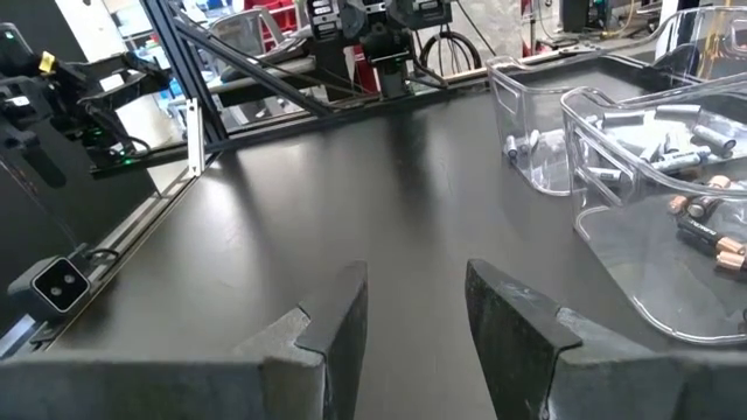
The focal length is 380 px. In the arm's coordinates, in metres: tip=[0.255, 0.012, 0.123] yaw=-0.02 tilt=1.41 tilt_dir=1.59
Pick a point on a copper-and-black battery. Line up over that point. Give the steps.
Copper-and-black battery: pixel (698, 229)
Going straight down, the gripper lands: below the image
Gap right in the image ≈ 0.147 m
Gap up in the image ≈ 0.081 m
Image right, in the arm's axes = (cos(yaw), sin(yaw)) = (cos(-0.02), sin(-0.02)) = (1.000, -0.020)
Image up, in the arm's axes = (-sin(yaw), cos(yaw)) = (0.020, 1.000)
Move = gap right × image right + gap up × image up = 0.147 × (1.000, -0.020) + 0.081 × (0.020, 1.000) = (0.149, 0.078) m
Target = tip + move = (0.255, 0.012) + (0.149, 0.078) = (0.404, 0.090) m
Length of the move = √(0.149² + 0.078²) = 0.168 m
Lined up already (within 0.02 m)? 0.168 ≥ 0.02, so no
